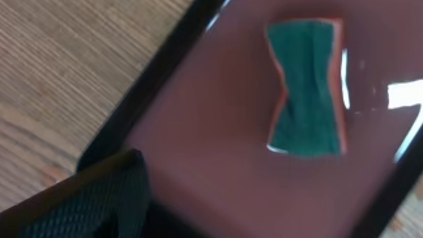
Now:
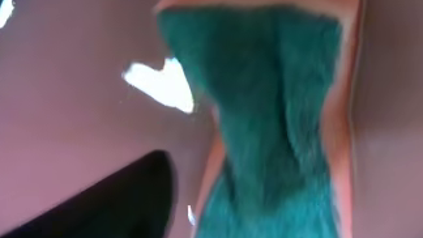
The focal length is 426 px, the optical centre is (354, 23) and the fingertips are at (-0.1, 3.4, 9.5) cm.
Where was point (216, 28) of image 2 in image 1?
[287, 30]
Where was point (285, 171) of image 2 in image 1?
[313, 95]
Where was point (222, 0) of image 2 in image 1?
[291, 21]
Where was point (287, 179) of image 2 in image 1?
[314, 99]
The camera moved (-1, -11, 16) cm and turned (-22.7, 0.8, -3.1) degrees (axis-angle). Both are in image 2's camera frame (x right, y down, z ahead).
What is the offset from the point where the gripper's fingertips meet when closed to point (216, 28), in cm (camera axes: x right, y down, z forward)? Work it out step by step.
Match in image 1: (287, 30)
Lens distortion: small
Corrected for the turn = (287, 30) rotated by (22.7, -0.8, 3.1) degrees = (280, -151)
Shift in y = -151 − 28 = -179 px
Pixels from centre = -151 − 23 = -174 px
Depth = (focal length × move down − pixels from centre × move ahead) / shift = (426 × (-11) − (-174) × 16) / (-179) = (-4686 − (-2784)) / (-179) = -1902 / (-179) = 10.6 cm
Right of the camera = (x − centre x) × depth / focal length = (216 − 354) × 10.6 / 426 = -3.4 cm
Down from the camera = (y − centre y) × depth / focal length = (28 − 23) × 10.6 / 426 = 0.1 cm
Offset = (right, down, depth) − fingertips = (-3.4, 0.1, 10.6) − (-0.1, 3.4, 9.5) = (-3.3, -3.3, 1.1) cm
Between the fingers? no
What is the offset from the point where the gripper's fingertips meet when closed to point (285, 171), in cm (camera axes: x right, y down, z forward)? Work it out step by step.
Match in image 1: (313, 95)
Lens distortion: small
Corrected for the turn = (313, 95) rotated by (22.7, -0.8, 3.1) degrees = (307, -79)
Shift in y = -79 − 171 = -250 px
Pixels from centre = -79 − 23 = -102 px
Depth = (focal length × move down − pixels from centre × move ahead) / shift = (426 × (-11) − (-102) × 16) / (-250) = (-4686 − (-1632)) / (-250) = -3054 / (-250) = 12.2 cm
Right of the camera = (x − centre x) × depth / focal length = (285 − 354) × 12.2 / 426 = -2.0 cm
Down from the camera = (y − centre y) × depth / focal length = (171 − 23) × 12.2 / 426 = 4.2 cm
Offset = (right, down, depth) − fingertips = (-2.0, 4.2, 12.2) − (-0.1, 3.4, 9.5) = (-1.9, 0.8, 2.7) cm
Between the fingers? no
